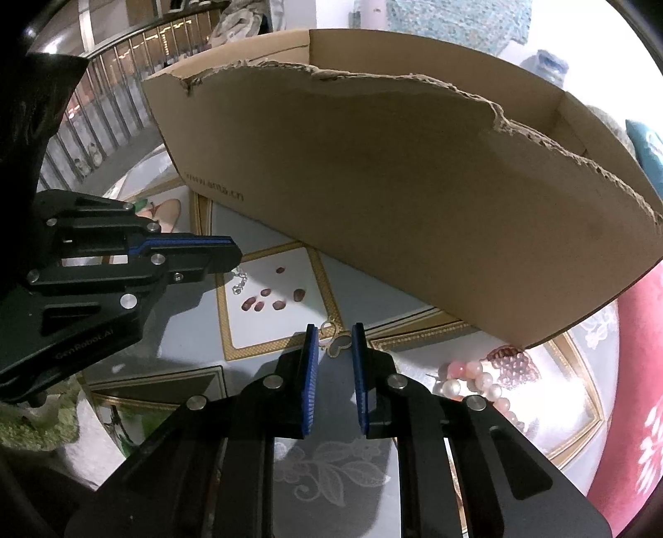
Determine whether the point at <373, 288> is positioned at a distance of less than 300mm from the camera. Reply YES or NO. YES
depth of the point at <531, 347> Approximately 113mm.
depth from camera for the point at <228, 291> Looks like 141mm.
